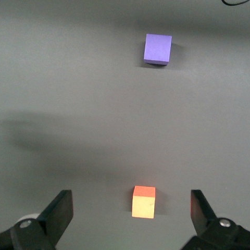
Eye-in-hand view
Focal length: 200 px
**Would you mind estimating how wide the orange block at column 143, row 201 is?**
6.2 cm

**I want to know how far the orange block at column 143, row 201 is from the camera.**
54.1 cm

